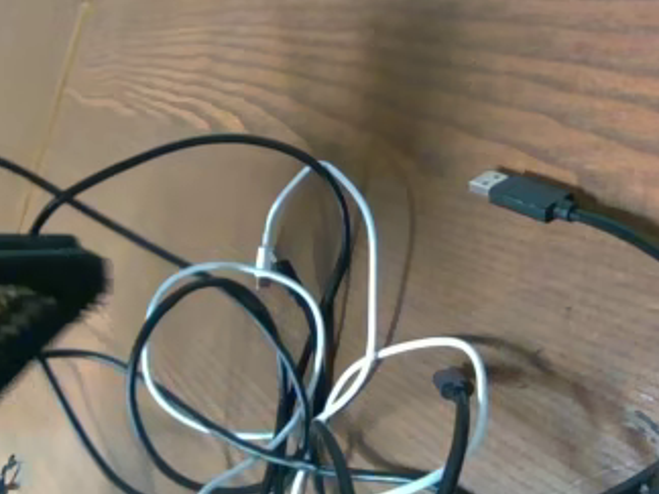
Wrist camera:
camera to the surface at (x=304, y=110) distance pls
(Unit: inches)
~15.3 inches
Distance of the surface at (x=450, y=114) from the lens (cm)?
~29.6 centimetres
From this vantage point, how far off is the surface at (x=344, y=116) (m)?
~0.356 metres
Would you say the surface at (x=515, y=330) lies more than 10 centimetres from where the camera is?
yes
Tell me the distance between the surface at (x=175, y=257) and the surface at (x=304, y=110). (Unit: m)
~0.154 metres
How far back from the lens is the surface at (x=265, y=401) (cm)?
~35.0 centimetres
